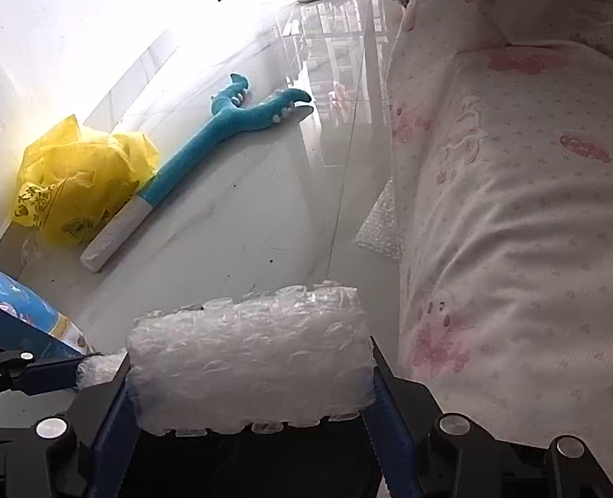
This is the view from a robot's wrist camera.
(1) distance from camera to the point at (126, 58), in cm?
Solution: 112.2cm
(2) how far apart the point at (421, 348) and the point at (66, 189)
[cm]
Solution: 77.0cm
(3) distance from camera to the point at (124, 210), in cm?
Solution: 80.1cm
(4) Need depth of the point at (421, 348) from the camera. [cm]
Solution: 20.0cm
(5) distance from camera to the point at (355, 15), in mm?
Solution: 1284mm
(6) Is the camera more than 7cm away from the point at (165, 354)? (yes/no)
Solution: yes
